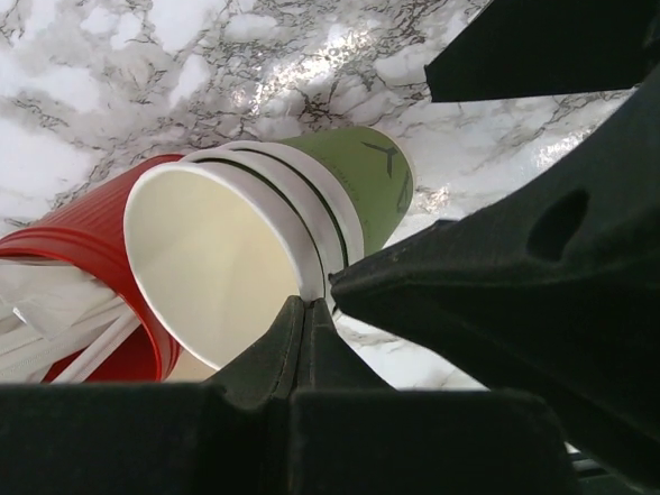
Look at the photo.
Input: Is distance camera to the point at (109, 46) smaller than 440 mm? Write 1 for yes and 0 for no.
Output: 1
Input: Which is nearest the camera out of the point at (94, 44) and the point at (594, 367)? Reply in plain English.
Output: Of the point at (94, 44) and the point at (594, 367), the lower depth value goes to the point at (594, 367).
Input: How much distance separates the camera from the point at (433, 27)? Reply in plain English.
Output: From the viewpoint of this photo, the point at (433, 27) is 265 mm away.
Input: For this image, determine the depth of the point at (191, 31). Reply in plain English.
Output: Judging by eye, the point at (191, 31) is 282 mm from the camera.
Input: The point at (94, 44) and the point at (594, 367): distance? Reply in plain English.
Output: The direct distance between the point at (94, 44) and the point at (594, 367) works out to 338 mm.
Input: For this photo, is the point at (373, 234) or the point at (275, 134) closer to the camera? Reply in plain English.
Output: Comparing the point at (373, 234) and the point at (275, 134), the smaller distance from the camera belongs to the point at (373, 234).
